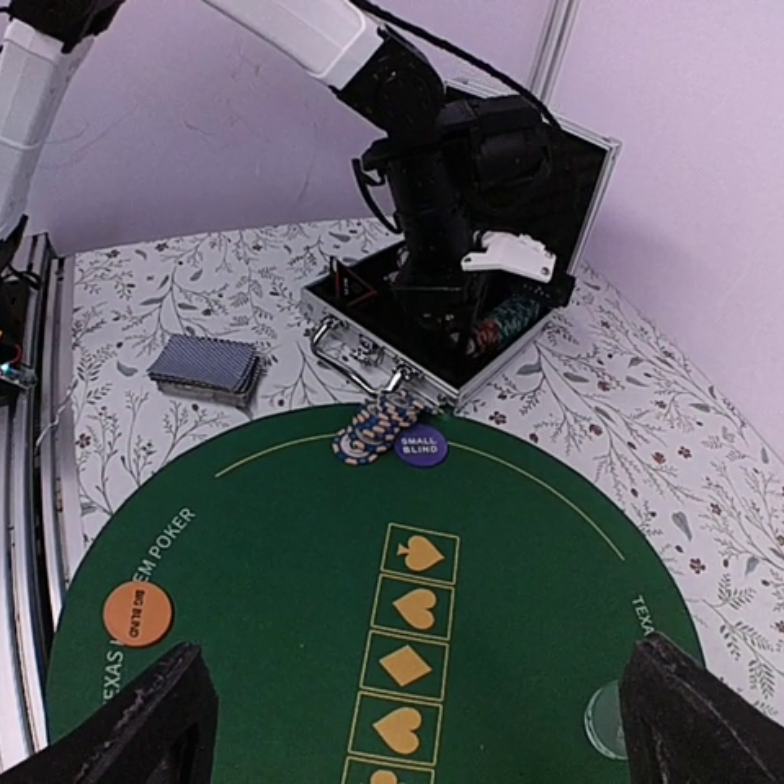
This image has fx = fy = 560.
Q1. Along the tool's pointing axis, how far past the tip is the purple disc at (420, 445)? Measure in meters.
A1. Around 0.349 meters to go.

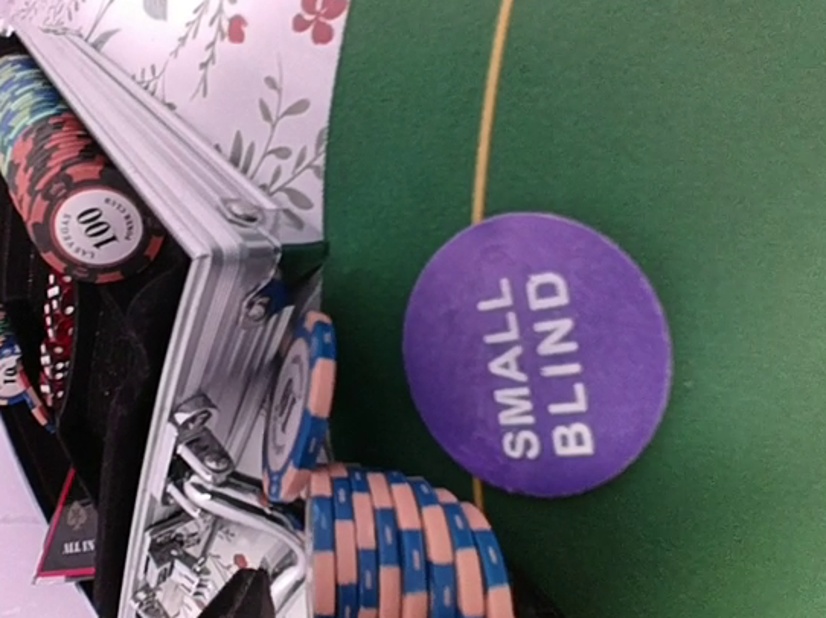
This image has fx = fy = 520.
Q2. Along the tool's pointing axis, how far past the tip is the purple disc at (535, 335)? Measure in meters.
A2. Around 0.009 meters to go.

